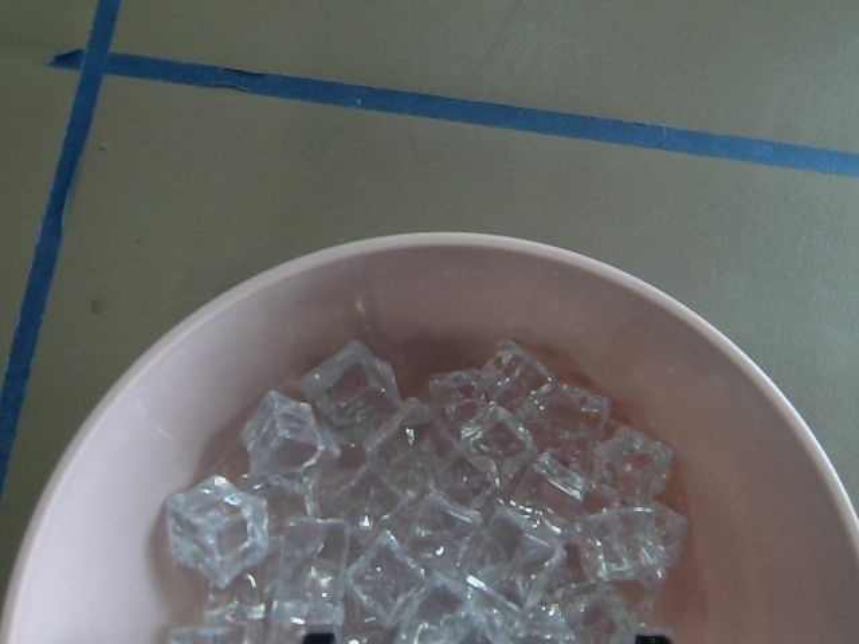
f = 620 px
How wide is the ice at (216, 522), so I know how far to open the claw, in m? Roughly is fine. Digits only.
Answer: 0.03
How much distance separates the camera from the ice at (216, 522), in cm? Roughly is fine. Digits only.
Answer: 19
